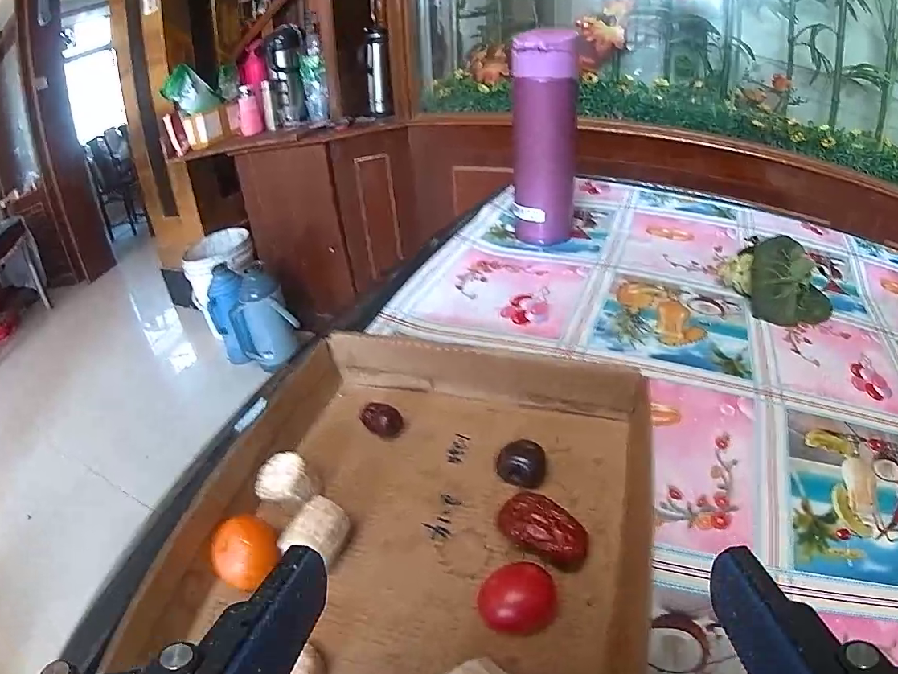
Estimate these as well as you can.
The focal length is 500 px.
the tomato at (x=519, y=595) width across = 3.2 centimetres
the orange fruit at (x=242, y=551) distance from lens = 19.5 centimetres
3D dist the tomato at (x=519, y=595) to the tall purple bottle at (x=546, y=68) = 42.7 centimetres
